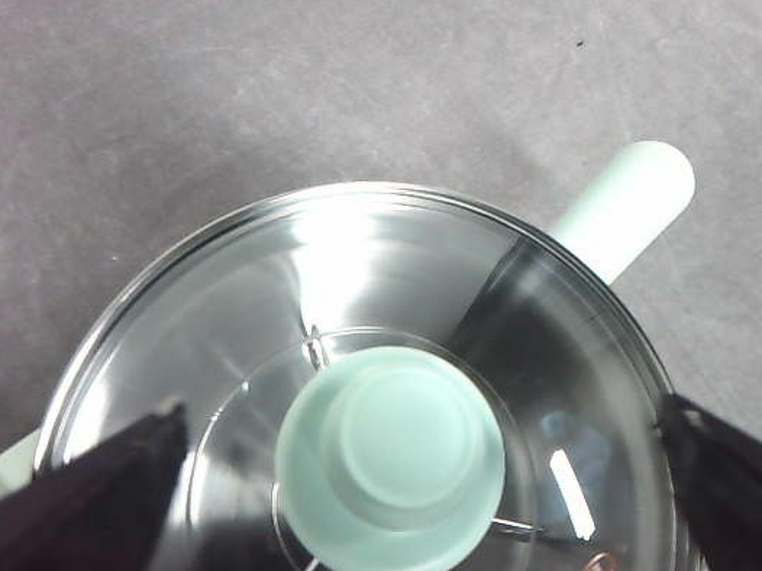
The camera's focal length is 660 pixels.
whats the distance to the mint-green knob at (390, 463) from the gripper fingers 1.1 centimetres
